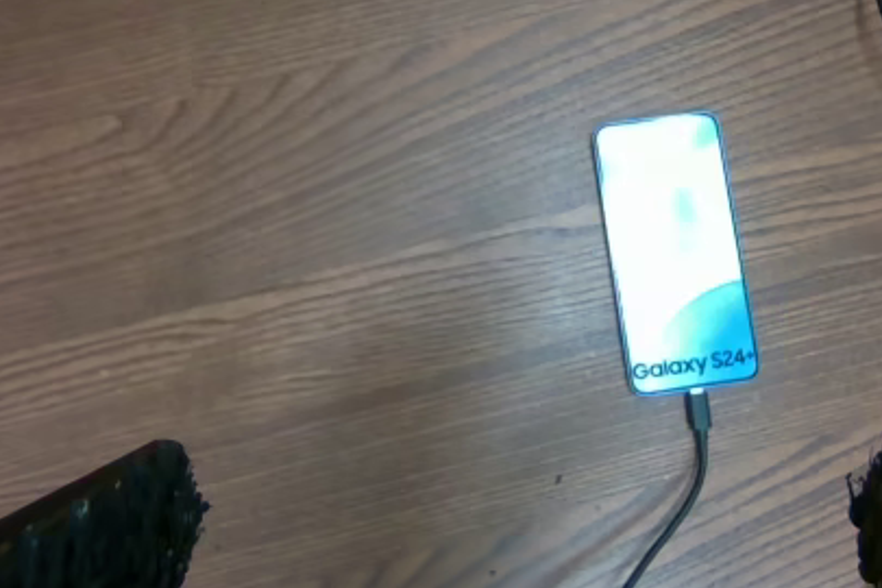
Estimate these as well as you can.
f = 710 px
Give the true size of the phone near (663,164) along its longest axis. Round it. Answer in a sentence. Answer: The longest measurement of the phone near (663,164) is around 16 centimeters.
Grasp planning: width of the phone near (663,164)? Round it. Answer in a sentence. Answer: The real-world width of the phone near (663,164) is close to 7 centimeters.
